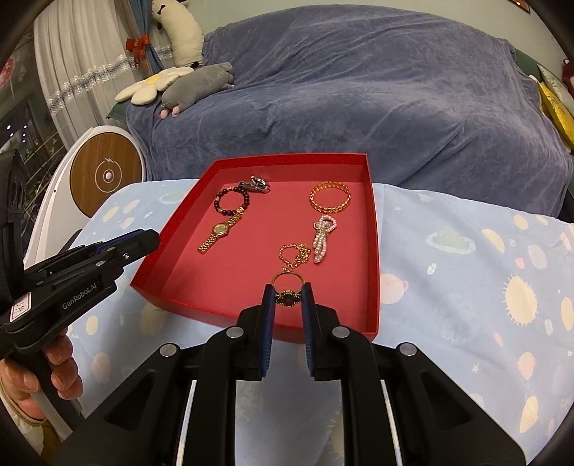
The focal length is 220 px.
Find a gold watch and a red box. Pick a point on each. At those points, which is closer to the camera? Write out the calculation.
Gold watch: pixel (220, 230), depth ≈ 28.0 cm
Red box: pixel (210, 287), depth ≈ 23.3 cm
Compare the depths: 23.3 < 28.0
Closer to the camera: red box
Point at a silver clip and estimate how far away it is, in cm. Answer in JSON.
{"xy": [258, 185], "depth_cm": 33.0}
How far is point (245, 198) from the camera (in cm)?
32.0
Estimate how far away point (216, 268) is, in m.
0.249
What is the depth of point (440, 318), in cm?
16.0
